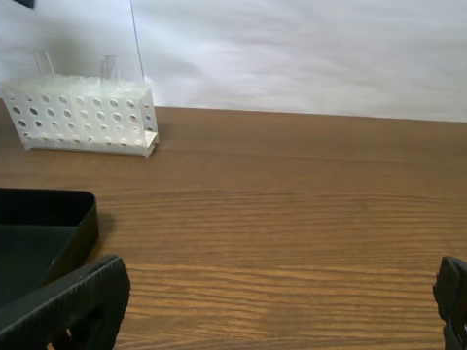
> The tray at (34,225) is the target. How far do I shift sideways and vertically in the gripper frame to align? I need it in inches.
left by 10.4 and down by 5.1
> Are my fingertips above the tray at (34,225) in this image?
no
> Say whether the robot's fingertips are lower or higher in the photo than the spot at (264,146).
lower
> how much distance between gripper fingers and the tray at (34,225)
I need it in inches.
13.8
